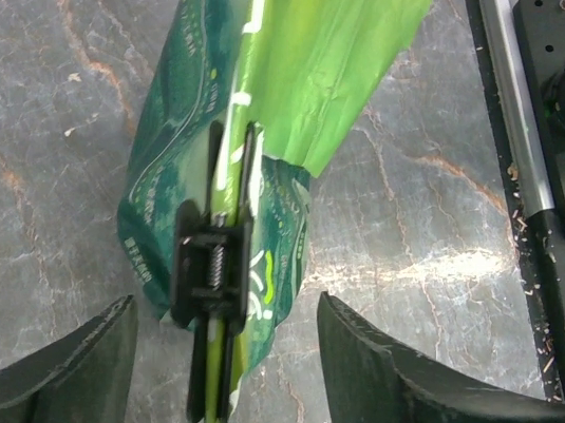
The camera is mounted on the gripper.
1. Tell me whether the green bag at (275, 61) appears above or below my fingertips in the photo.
The green bag at (275, 61) appears above the fingertips in the photo.
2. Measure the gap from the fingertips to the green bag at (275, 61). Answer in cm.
I estimate 9 centimeters.
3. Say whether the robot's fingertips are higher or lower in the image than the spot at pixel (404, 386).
The robot's fingertips are higher in the image.
